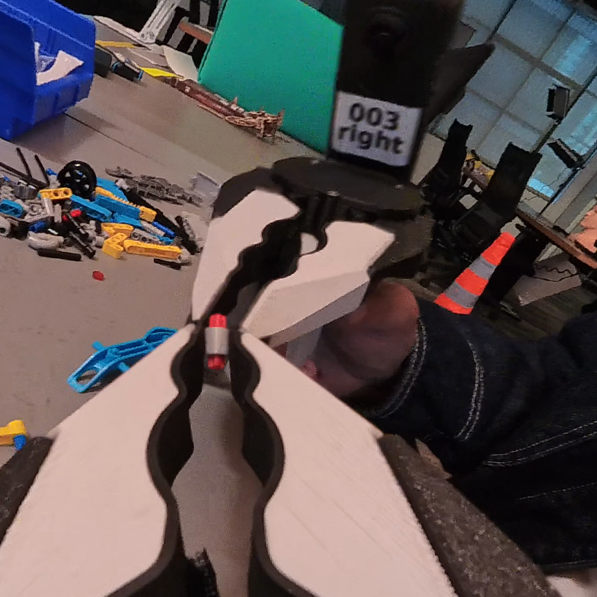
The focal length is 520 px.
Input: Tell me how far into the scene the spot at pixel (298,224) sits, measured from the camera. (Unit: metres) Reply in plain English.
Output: The spot at pixel (298,224) lies at roughly 0.228m from the camera.
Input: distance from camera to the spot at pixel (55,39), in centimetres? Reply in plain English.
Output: The spot at pixel (55,39) sits 62.2cm from the camera.
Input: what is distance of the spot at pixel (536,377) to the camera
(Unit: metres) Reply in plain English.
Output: Along the camera's viewing axis, the spot at pixel (536,377) is 0.393m out.
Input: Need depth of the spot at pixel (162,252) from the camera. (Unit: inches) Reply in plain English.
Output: Relative to the camera, the spot at pixel (162,252) sits at a depth of 17.3in.
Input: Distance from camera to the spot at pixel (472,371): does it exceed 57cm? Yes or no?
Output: no
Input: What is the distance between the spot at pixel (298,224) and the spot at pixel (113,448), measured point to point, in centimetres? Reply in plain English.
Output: The distance from the spot at pixel (298,224) to the spot at pixel (113,448) is 15.6cm.
